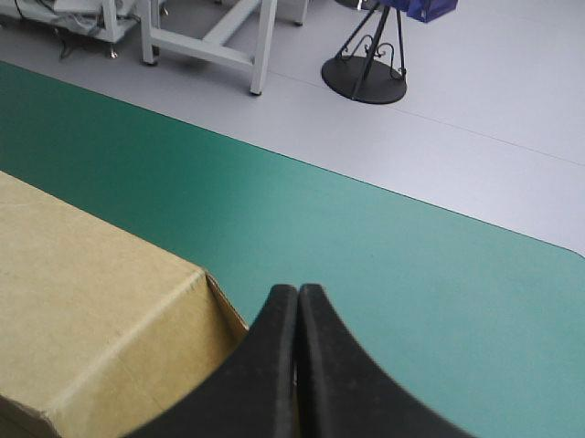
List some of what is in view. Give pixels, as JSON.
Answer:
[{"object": "board", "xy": [92, 292]}]

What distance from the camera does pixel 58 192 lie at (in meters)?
0.58

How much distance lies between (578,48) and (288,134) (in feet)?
8.25

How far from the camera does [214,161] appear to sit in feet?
2.21

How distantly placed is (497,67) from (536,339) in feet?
8.97

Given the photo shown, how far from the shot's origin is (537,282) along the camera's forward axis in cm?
60.8

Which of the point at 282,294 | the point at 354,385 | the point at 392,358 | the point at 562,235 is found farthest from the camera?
the point at 562,235

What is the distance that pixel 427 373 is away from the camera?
487 millimetres

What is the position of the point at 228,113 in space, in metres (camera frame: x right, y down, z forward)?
(-0.300, -0.398, 2.132)

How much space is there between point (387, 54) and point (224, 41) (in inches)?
38.68

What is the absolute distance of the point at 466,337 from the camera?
0.53 meters

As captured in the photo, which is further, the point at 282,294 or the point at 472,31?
the point at 472,31

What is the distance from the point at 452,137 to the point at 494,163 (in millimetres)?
234

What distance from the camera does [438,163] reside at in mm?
2079

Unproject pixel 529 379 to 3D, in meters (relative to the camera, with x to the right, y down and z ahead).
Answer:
(0.263, 0.201, 0.503)

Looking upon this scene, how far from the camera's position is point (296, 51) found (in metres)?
2.67

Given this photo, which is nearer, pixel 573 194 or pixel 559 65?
pixel 573 194

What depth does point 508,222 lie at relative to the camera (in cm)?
187.4
